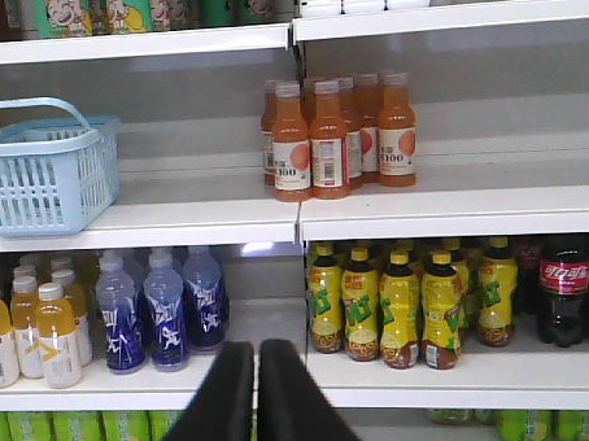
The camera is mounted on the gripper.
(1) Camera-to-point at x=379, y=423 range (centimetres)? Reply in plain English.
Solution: The estimated depth of the point at x=379, y=423 from the camera is 138.3cm.
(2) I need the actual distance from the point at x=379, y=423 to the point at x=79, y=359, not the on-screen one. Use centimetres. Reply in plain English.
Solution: Between the point at x=379, y=423 and the point at x=79, y=359, the distance is 69.0cm.
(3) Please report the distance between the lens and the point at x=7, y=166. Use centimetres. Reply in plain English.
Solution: The distance from the camera to the point at x=7, y=166 comes out to 84.5cm.
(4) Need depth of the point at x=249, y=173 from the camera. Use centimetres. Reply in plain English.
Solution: The depth of the point at x=249, y=173 is 125.0cm.
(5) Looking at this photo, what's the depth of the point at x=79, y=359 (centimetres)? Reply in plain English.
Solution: The point at x=79, y=359 is at a depth of 97.6cm.
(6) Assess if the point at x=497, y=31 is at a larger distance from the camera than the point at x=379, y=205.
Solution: yep
